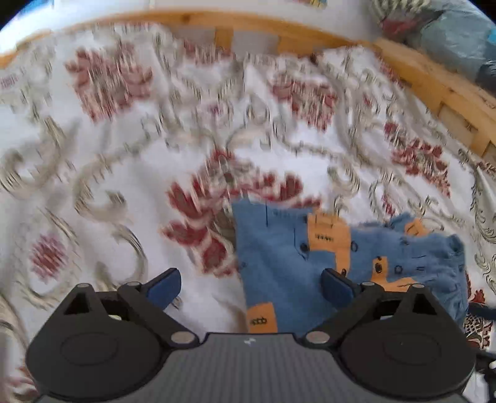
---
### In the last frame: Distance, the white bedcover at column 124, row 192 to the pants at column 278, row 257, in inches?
6.3 in

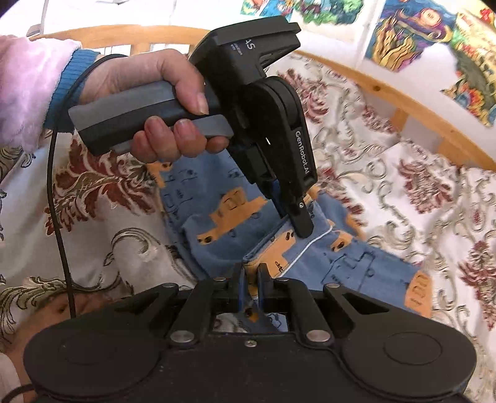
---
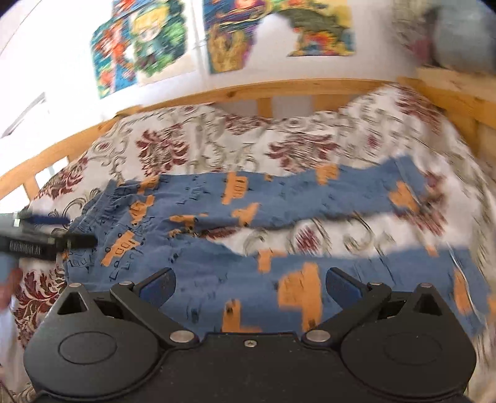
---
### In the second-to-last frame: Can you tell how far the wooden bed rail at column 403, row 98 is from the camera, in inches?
21.9 in

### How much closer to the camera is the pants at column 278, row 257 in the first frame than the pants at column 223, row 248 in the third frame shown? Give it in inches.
5.9 in

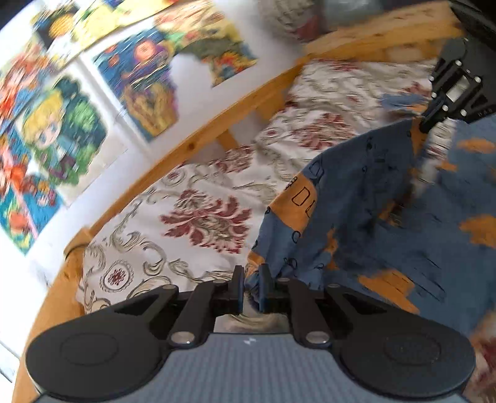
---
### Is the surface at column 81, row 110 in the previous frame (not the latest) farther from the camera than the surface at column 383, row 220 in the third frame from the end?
yes

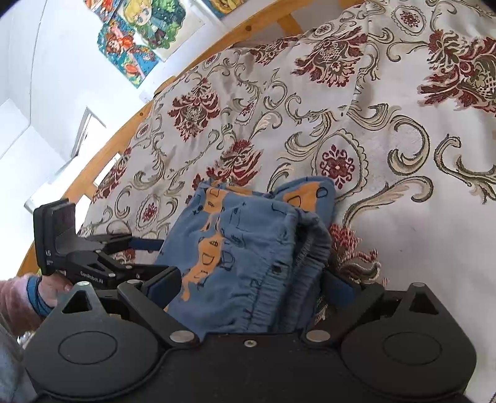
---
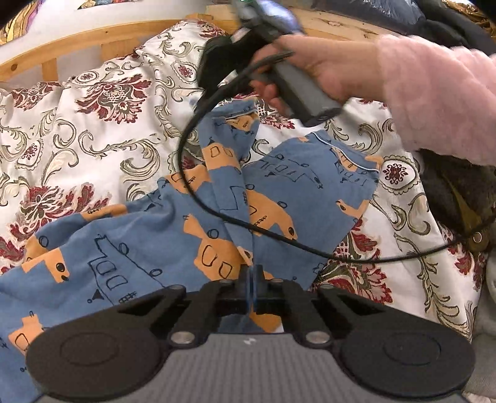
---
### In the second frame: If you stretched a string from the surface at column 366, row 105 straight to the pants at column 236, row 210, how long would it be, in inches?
22.9 in

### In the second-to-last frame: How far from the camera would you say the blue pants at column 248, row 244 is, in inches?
6.6 in

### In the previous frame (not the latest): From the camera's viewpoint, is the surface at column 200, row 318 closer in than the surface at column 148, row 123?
yes

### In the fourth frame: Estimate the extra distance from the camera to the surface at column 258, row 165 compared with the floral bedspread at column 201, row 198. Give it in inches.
4.3 in

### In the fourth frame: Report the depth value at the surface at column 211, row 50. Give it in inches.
26.2 in

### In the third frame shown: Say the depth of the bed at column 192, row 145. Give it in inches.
22.7 in

